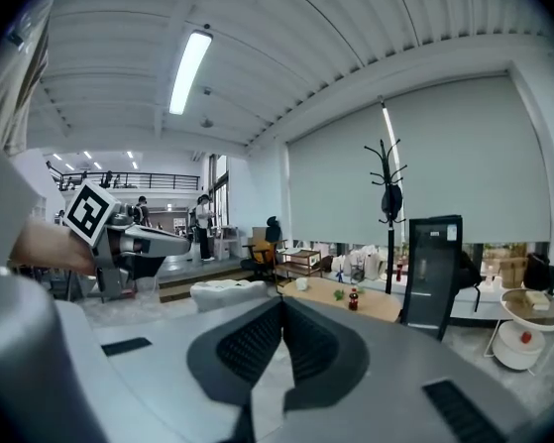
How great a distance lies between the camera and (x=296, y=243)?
2730 mm

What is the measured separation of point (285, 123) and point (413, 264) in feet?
8.637

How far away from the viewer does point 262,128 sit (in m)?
2.721

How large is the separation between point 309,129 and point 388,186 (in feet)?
6.061

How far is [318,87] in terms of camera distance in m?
1.673

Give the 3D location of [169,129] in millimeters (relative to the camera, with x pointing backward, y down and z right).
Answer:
(-2335, -1798, -2118)

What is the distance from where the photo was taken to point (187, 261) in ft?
10.599

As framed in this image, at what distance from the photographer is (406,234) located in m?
1.311

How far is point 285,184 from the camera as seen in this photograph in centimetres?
270.4

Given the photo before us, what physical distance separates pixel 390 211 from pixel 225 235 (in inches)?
129.01

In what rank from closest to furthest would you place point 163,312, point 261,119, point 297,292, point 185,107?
point 297,292 → point 163,312 → point 185,107 → point 261,119

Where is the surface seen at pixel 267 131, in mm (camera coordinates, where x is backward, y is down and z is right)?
(-2725, -1800, -213)

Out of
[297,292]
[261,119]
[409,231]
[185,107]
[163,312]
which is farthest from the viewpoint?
[261,119]

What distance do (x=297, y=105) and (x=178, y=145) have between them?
236.3 cm

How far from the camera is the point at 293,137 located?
2584mm

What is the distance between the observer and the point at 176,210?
718.0cm

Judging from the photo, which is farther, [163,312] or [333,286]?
[163,312]

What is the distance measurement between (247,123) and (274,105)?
683 mm

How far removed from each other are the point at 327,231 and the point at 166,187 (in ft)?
27.707

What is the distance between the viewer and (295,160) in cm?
259.3

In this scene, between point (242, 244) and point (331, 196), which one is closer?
point (331, 196)

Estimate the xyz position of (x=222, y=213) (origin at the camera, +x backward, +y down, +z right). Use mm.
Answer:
(-5923, -323, -2220)

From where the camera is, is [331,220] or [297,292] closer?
[297,292]
